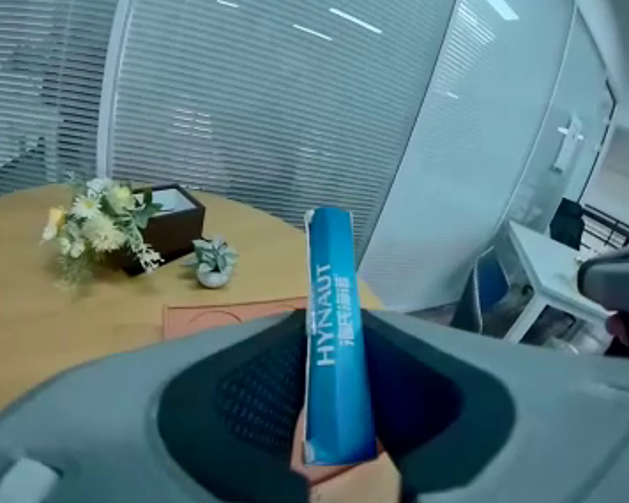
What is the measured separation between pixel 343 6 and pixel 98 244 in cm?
92.9

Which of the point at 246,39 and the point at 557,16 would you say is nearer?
the point at 246,39

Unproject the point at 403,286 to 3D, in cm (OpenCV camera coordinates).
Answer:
(54.7, 23.3, 163.3)

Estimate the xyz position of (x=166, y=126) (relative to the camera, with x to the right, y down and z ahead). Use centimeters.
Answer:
(-46.4, -36.1, 70.4)

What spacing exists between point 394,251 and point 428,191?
36.8 centimetres

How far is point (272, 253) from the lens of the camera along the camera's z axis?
0.674 metres

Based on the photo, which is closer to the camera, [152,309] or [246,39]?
[152,309]

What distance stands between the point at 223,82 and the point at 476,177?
137.4 centimetres

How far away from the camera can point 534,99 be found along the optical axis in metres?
1.147

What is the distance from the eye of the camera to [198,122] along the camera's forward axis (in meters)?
0.730

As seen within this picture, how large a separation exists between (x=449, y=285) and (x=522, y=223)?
0.879 m

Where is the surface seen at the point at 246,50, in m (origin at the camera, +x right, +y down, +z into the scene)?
(-0.220, -0.588, 0.638)

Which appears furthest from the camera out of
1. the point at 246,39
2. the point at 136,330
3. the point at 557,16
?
the point at 557,16

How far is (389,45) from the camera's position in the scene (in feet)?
2.441

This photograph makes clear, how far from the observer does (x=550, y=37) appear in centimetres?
91.3

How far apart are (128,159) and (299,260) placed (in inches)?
24.60

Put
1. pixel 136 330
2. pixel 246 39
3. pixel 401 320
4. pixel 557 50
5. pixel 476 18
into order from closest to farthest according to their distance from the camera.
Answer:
pixel 401 320 < pixel 136 330 < pixel 246 39 < pixel 476 18 < pixel 557 50

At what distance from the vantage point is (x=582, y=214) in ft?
7.015

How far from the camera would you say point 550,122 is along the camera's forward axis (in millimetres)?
1333

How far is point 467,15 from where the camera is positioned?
729 millimetres

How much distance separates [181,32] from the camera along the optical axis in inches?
21.66

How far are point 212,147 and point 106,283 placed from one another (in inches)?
21.28

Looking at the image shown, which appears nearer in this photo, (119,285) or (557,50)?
(119,285)
